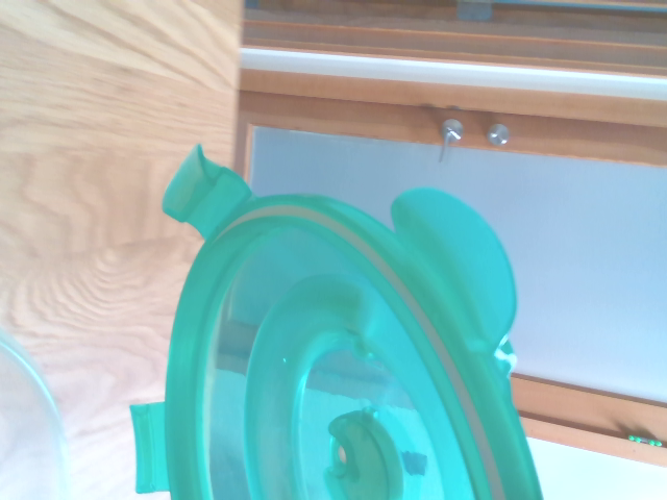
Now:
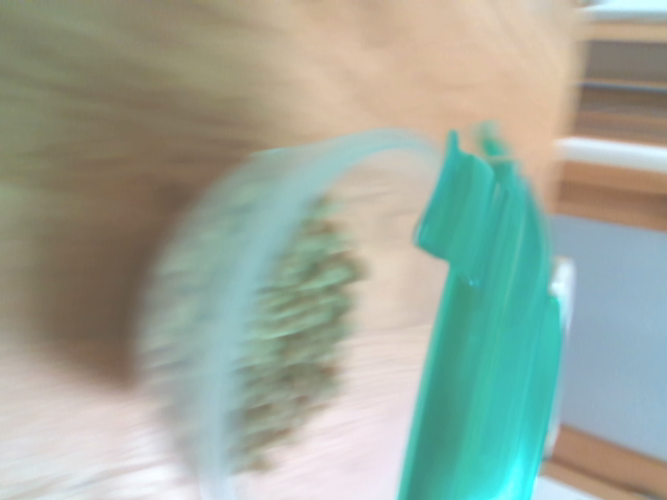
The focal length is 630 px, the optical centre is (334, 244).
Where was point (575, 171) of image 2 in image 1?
[344, 89]
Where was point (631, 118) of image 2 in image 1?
[385, 33]
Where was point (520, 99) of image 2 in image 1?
[155, 112]
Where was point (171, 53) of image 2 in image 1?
out of view
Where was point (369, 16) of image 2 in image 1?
out of view
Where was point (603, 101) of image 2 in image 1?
[358, 17]
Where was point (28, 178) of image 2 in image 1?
out of view
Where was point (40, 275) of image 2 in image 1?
out of view
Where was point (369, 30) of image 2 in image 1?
out of view
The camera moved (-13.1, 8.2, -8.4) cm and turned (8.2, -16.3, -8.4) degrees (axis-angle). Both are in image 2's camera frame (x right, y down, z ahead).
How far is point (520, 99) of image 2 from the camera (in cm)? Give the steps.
Match in image 1: (155, 112)
Lens distortion: small
With the camera's turn undone = (155, 112) rotated by (-8.2, 16.3, 8.4) degrees = (354, 197)
Disparity in x = 354 - 520 = -166 px
Pixels from centre = 354 - 334 = 20 px
Depth = (focal length * move right - pixels from centre * move ahead) / disparity = (630 * (-13.1) - 20 * (-8.4)) / (-166) = (-8253 - (-168)) / (-166) = -8085 / (-166) = 48.7 cm
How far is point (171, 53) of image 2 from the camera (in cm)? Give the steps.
Match in image 1: out of view, so can't triangulate
Estimated depth ~ 21.1 cm
